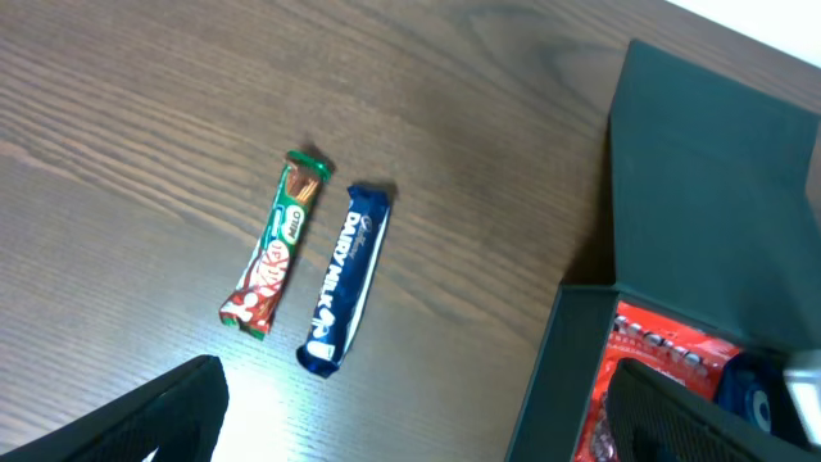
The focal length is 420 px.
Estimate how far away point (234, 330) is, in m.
0.32
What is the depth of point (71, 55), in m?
0.33
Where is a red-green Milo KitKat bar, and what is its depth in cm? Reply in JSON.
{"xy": [246, 309], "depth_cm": 29.9}
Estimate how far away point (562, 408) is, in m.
0.28
